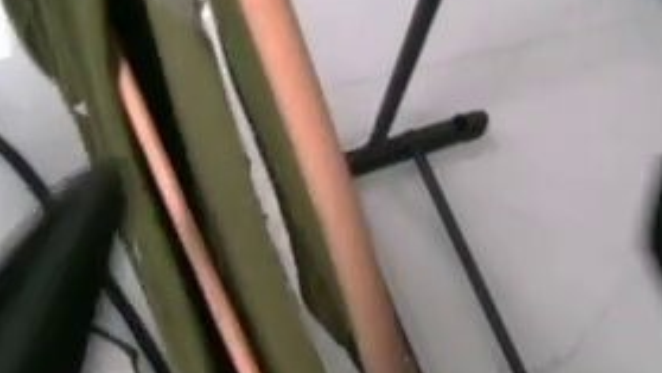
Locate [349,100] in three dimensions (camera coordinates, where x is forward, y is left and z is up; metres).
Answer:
(1.259, -0.032, 0.139)

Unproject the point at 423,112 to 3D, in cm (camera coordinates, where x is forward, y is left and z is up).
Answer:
(126.9, -15.3, 12.1)

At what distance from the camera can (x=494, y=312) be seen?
3.771 feet

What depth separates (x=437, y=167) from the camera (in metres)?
1.232

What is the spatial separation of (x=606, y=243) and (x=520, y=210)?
14.6cm

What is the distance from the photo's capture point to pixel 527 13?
1.376 meters

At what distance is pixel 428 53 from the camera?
1.313 m

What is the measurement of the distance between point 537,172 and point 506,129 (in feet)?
0.287

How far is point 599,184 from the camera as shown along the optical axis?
4.140 ft

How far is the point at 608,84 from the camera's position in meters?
1.343

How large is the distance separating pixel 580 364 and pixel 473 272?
0.682 feet

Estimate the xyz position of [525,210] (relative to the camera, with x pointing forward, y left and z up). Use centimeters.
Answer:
(122.4, -31.0, -3.7)

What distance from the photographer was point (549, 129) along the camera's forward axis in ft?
4.232

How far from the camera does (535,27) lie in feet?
4.477

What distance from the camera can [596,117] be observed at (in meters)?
1.313
